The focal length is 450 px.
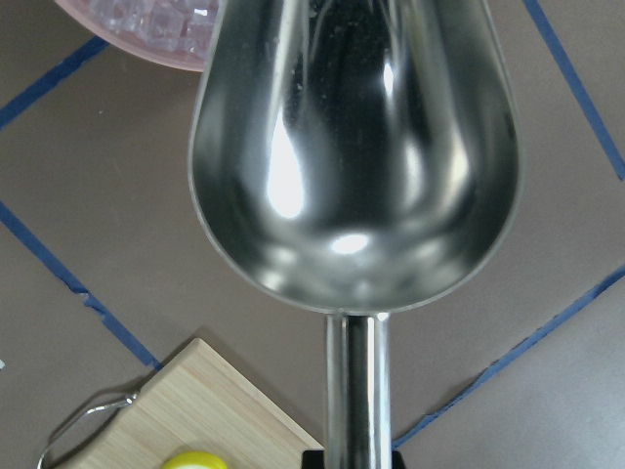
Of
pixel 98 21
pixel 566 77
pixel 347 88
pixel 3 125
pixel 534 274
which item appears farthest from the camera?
pixel 534 274

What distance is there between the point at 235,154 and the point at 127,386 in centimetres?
29.6

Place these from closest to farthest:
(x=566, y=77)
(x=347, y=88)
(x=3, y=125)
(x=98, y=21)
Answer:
(x=347, y=88), (x=98, y=21), (x=3, y=125), (x=566, y=77)

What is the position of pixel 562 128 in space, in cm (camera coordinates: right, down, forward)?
(20.0, -8.4, 36.1)

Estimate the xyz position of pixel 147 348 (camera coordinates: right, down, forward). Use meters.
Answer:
(-0.129, 0.089, 0.350)

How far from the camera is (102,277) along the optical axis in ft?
1.096

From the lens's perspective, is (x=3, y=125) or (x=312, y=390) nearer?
(x=3, y=125)

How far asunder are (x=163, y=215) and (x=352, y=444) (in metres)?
0.261

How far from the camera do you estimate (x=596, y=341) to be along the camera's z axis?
1.341 ft

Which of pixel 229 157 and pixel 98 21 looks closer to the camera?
pixel 229 157

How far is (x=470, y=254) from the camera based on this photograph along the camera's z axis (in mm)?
130

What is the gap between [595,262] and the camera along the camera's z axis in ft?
1.285

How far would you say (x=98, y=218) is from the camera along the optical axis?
0.325 m

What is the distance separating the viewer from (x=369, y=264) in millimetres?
119

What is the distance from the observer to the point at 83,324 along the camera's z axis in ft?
1.112

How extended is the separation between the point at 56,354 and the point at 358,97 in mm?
329

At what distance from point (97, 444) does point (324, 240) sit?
0.324 metres

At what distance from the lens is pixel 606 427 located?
0.432 meters

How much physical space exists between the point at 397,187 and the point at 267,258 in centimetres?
4.1

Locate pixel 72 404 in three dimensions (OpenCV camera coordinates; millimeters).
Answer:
(-187, 133, 350)

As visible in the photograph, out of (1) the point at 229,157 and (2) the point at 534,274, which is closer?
(1) the point at 229,157

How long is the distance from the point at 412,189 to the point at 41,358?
13.21 inches

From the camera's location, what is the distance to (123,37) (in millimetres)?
224
